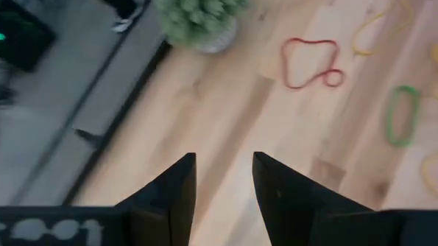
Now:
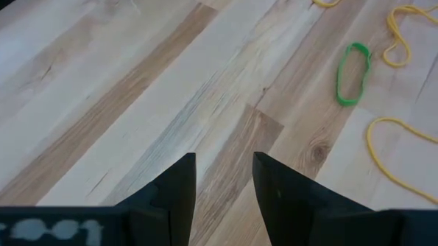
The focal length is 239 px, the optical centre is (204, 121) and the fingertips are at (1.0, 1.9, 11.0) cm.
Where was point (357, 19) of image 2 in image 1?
[401, 59]
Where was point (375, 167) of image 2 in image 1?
[434, 197]
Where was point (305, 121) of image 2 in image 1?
[364, 165]
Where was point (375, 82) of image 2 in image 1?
[426, 119]
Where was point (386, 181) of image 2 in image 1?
out of view
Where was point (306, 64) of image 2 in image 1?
[358, 113]
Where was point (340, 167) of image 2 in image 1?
[401, 201]
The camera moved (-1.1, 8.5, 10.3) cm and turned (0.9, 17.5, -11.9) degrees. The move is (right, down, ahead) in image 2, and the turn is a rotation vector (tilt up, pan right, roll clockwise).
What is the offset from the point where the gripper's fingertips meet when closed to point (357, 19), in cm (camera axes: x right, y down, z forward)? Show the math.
Match in image 1: (401, 59)
Lens distortion: small
With the camera's turn undone = (401, 59) rotated by (-0.9, -17.5, 11.9) degrees = (307, 101)
Disparity in y = 101 - 19 = 82 px
Pixels from centre = 101 - 121 = -20 px
Depth = (focal length · move down - pixels from centre · move ahead) / disparity = (239 · 8.5 - (-20) · 10.3) / 82 = (2031.5 - (-206)) / 82 = 2237.5 / 82 = 27.3 cm
Right of the camera ≈ 17.7 cm
Down from the camera ≈ -11.8 cm
From the fingertips = (right, down, depth) - fingertips = (17.7, -11.8, 27.3) - (1.0, 1.9, 11.0) = (16.7, -13.7, 16.3) cm
Between the fingers? no
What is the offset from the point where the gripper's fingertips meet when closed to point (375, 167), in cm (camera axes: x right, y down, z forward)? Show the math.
Match in image 1: (434, 197)
Lens distortion: small
With the camera's turn undone = (434, 197) rotated by (-0.9, -17.5, 11.9) degrees = (308, 217)
Disparity in x = 308 - 375 = -67 px
Pixels from centre = 308 - 204 = 104 px
Depth = (focal length · move right - pixels from centre · move ahead) / disparity = (239 · (-1.1) - 104 · 10.3) / (-67) = (-262.9 - 1071.2) / (-67) = -1334.1 / (-67) = 19.9 cm
Right of the camera ≈ 14.4 cm
Down from the camera ≈ 3.9 cm
From the fingertips = (right, down, depth) - fingertips = (14.4, 3.9, 19.9) - (1.0, 1.9, 11.0) = (13.4, 2.0, 8.9) cm
Between the fingers? no
